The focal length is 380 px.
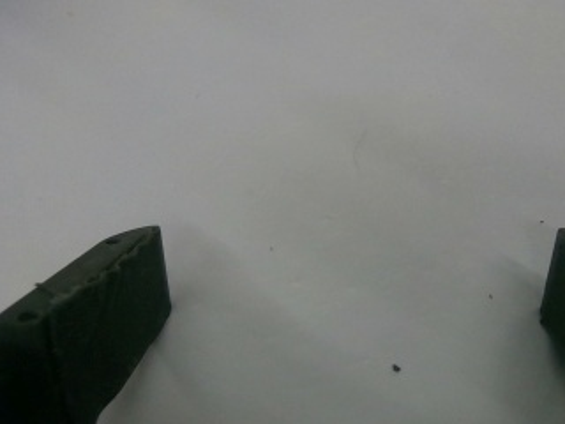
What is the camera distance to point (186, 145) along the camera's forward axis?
104 millimetres

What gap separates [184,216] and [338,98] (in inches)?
2.09

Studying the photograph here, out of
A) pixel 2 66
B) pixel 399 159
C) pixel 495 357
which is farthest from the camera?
pixel 2 66

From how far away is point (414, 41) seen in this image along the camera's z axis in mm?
116

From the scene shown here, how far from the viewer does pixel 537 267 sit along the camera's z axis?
0.269 feet

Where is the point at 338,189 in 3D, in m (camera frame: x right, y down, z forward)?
(0.014, -0.005, 0.094)

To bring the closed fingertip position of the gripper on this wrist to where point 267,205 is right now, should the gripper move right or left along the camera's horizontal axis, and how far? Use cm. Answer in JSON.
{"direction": "left", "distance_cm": 2.2}

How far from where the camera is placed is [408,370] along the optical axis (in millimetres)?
75

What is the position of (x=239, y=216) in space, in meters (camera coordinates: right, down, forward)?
(-0.010, 0.001, 0.093)

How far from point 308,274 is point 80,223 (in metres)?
0.056

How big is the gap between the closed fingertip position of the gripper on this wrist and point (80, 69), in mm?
94

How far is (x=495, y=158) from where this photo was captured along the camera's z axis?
95 mm

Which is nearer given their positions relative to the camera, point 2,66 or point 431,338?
point 431,338

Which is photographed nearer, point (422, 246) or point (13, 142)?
point (422, 246)

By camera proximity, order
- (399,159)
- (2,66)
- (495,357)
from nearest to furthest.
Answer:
(495,357)
(399,159)
(2,66)

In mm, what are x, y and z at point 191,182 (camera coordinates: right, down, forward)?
(-22, -7, 98)

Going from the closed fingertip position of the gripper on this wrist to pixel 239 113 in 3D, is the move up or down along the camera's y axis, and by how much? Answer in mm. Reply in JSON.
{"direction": "up", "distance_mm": 36}

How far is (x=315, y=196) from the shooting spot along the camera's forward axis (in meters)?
0.094

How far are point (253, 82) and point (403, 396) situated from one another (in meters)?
0.090

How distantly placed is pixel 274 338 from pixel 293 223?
2.6 cm

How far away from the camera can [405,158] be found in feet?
0.319

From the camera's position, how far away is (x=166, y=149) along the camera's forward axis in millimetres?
104

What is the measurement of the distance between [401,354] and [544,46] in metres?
0.103

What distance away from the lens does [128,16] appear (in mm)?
129

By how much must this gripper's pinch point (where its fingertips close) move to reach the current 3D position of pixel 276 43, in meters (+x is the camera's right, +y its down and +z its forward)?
(-0.021, -0.061, 0.008)

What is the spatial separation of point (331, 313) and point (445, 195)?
0.041m

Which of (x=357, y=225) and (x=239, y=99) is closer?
(x=357, y=225)
